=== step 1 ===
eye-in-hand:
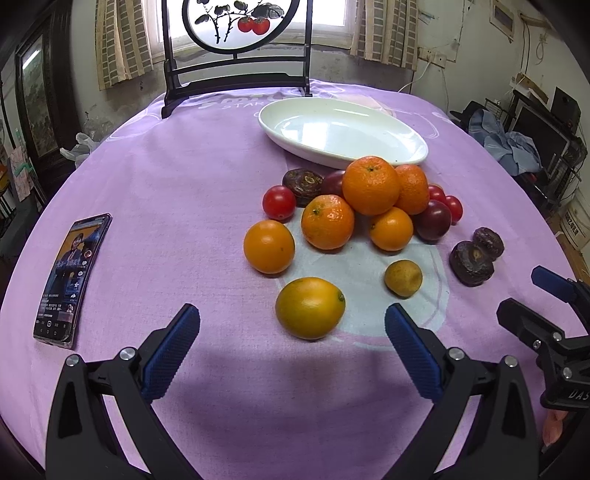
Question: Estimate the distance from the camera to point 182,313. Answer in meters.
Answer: Roughly 0.097 m.

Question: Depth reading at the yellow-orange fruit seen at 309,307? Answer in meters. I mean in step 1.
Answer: Roughly 0.116 m.

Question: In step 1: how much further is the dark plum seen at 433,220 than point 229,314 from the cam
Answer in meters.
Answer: Roughly 0.027 m.

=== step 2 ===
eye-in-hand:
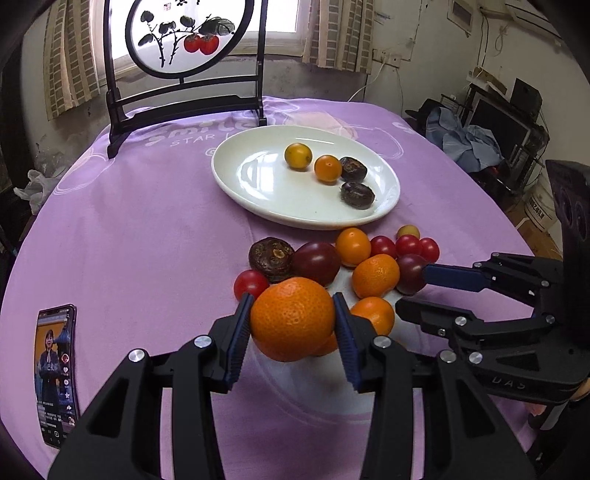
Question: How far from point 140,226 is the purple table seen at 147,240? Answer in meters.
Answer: Roughly 0.028 m.

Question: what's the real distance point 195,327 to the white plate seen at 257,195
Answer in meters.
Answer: Roughly 0.167 m.

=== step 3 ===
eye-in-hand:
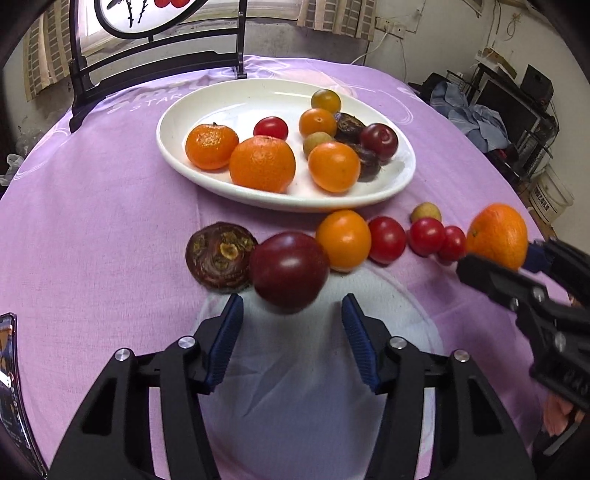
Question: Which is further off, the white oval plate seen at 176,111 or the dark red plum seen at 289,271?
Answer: The white oval plate.

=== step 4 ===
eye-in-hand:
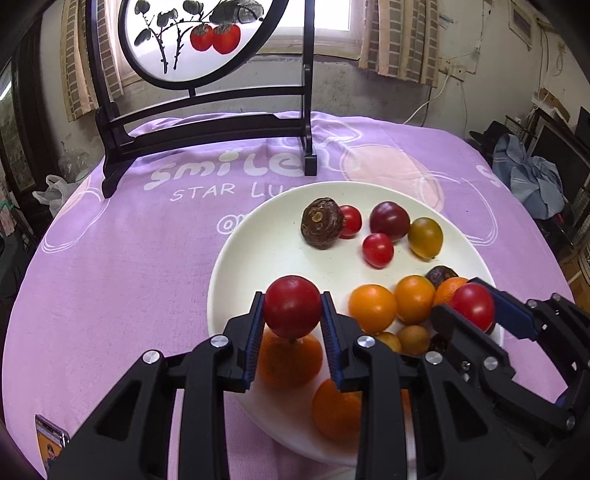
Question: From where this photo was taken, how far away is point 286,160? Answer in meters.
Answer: Roughly 0.316 m.

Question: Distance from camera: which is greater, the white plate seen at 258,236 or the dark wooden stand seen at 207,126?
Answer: The dark wooden stand.

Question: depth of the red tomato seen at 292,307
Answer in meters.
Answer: Roughly 0.102 m.

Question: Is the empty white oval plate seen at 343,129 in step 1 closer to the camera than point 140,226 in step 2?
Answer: No.

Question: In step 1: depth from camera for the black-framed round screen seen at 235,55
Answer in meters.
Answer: Roughly 0.387 m.

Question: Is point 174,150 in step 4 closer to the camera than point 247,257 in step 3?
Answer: No.

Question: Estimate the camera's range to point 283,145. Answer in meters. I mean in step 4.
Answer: Roughly 0.347 m.

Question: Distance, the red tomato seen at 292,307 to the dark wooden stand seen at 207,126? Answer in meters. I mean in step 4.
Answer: Roughly 0.324 m.

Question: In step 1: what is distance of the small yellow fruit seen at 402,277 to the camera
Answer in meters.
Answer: Roughly 0.145 m.

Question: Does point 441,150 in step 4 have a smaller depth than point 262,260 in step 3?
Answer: No.

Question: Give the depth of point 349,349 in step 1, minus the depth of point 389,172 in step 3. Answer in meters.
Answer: -0.061 m.

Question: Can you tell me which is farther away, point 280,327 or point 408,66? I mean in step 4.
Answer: Point 408,66.

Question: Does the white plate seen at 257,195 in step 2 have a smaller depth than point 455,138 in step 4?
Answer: Yes.

